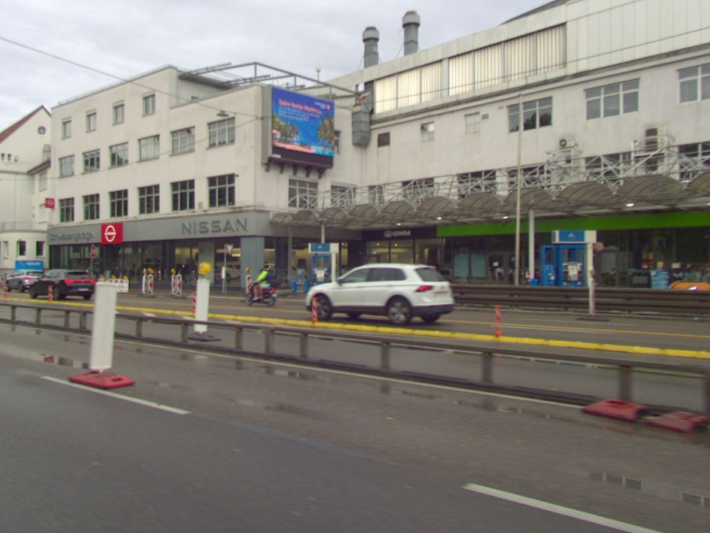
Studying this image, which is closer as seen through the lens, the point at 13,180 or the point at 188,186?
the point at 188,186

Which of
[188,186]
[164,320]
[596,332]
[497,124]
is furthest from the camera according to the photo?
[188,186]

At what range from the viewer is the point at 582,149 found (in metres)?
36.1

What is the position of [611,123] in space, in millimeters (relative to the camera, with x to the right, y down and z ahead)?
(14160, -7768, 35125)

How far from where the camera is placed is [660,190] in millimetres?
29025

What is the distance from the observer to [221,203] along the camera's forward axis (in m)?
44.5

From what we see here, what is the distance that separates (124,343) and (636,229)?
99.4 feet

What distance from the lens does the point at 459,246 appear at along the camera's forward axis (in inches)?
1629

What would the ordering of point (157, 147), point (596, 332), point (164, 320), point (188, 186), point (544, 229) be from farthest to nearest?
point (157, 147) → point (188, 186) → point (544, 229) → point (596, 332) → point (164, 320)

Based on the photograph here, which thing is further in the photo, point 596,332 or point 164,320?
point 596,332

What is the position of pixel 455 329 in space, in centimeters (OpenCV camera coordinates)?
(251, 154, 1566)

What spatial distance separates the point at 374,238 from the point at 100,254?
77.4 feet

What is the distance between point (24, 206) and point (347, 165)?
47379 mm

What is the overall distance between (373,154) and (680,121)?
20557 mm

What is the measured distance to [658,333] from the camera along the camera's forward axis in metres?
15.1

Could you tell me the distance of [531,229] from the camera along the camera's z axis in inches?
1485

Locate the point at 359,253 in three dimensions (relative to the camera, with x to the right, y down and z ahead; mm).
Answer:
(270, -1037, 47350)

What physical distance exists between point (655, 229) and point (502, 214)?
797 centimetres

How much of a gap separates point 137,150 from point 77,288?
2324 cm

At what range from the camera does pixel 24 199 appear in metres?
70.1

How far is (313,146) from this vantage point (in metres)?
41.6

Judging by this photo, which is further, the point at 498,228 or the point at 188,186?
the point at 188,186

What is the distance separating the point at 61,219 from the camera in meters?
54.3
